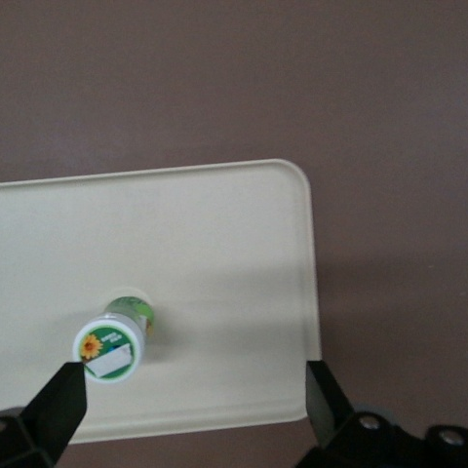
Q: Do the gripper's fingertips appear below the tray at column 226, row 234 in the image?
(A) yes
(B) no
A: A
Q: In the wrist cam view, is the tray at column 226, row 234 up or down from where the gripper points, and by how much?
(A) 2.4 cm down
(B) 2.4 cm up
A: B
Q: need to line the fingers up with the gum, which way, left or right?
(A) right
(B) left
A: B
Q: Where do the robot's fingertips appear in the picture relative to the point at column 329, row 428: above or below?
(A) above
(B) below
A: A
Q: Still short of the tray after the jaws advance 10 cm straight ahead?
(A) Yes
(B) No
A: A
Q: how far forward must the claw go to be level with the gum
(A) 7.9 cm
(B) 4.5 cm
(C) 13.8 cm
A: C
